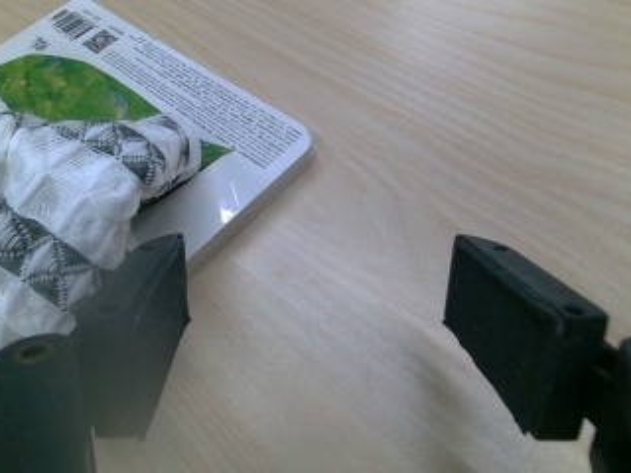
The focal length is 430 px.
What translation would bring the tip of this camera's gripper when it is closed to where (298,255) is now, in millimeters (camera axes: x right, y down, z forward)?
(-5, -2, 36)

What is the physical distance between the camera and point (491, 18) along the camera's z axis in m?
0.206

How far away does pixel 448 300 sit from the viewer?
0.100 meters

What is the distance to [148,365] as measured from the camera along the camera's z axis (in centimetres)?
7.0

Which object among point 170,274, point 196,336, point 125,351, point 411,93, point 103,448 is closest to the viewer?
point 125,351

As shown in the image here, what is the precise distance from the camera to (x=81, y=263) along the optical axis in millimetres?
97

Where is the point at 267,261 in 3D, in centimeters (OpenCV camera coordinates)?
(-1.7, 0.9, 14.9)

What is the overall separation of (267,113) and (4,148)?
9.4 cm

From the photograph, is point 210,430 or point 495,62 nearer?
point 210,430

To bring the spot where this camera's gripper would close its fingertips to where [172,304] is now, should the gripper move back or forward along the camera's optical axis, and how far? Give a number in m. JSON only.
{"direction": "back", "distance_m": 0.028}

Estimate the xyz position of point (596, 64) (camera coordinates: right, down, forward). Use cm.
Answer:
(11.4, -7.0, 18.4)

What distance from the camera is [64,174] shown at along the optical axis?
9.7 cm

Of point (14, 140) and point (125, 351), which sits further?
point (14, 140)

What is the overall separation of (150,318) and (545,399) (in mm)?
66

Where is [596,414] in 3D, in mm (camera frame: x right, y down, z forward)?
(43, 27, 69)

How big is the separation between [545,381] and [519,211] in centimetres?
9.2

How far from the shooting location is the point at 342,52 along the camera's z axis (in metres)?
0.204

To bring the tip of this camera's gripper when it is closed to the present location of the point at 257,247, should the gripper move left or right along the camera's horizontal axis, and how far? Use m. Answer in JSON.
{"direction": "left", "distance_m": 0.020}

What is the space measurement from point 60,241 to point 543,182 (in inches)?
6.04

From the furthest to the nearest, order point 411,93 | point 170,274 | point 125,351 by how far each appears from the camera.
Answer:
point 411,93, point 170,274, point 125,351

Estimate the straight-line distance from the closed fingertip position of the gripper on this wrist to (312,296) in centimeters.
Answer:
3.0

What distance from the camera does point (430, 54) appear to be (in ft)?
0.647

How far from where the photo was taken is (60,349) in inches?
2.31

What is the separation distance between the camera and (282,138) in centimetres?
16.2

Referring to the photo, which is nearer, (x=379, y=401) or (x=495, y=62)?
(x=379, y=401)

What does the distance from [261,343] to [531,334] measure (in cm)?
8.2

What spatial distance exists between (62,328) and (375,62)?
0.169 meters
